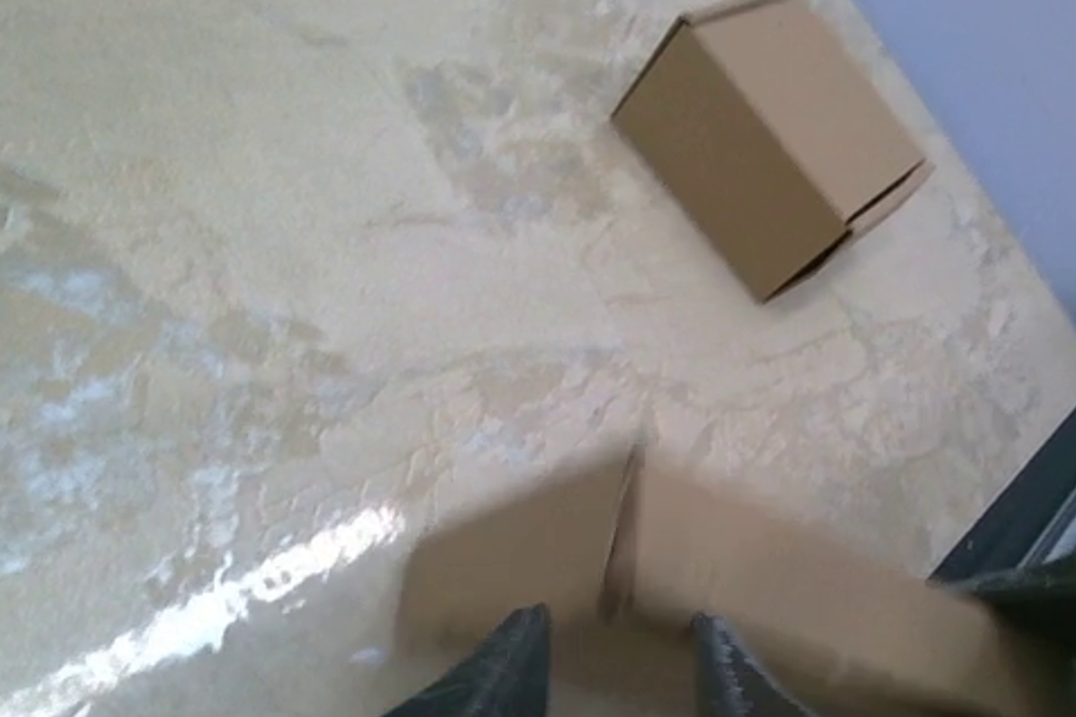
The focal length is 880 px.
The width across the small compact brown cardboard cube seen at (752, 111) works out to 11.4 centimetres.
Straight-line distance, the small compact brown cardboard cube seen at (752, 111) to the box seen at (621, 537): 27.1 centimetres.
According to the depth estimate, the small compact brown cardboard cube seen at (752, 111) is 36.2 centimetres from the camera.
